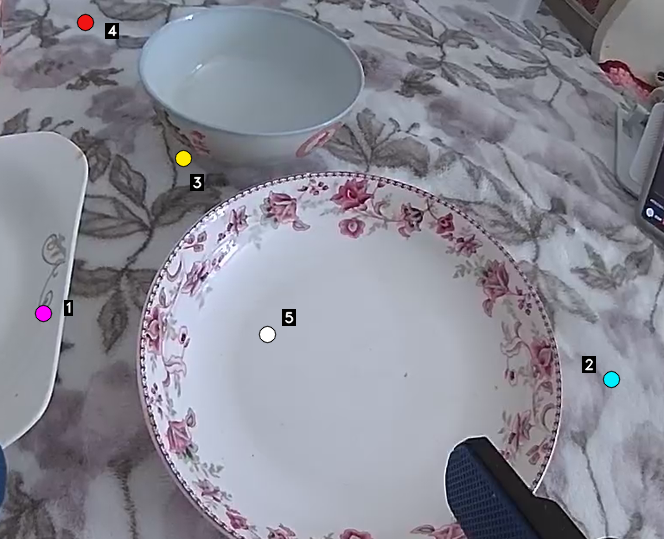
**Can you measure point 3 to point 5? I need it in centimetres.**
~11.3 centimeters

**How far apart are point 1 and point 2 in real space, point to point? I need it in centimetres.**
~28.1 centimeters

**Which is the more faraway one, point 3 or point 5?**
point 3

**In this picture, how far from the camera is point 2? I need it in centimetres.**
~25.7 centimeters

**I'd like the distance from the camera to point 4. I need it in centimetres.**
~33.1 centimeters

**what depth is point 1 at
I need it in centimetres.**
~19.3 centimeters

